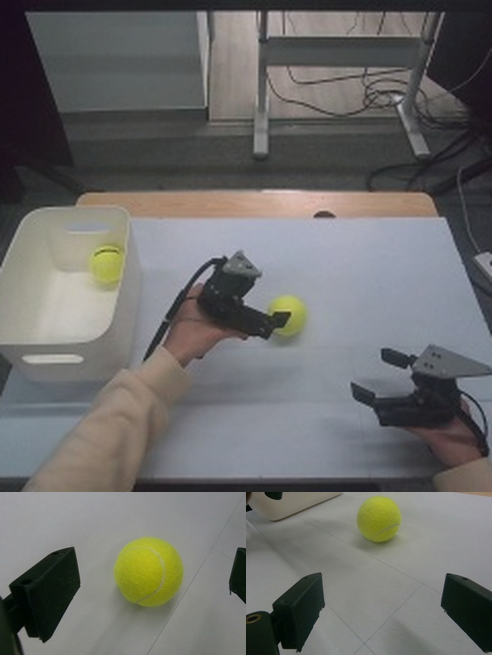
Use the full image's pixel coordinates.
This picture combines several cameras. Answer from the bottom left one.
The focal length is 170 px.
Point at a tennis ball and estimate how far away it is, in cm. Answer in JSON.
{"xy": [148, 571], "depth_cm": 13.5}
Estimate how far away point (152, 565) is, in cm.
13.5
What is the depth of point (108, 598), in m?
0.18
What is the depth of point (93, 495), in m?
0.26
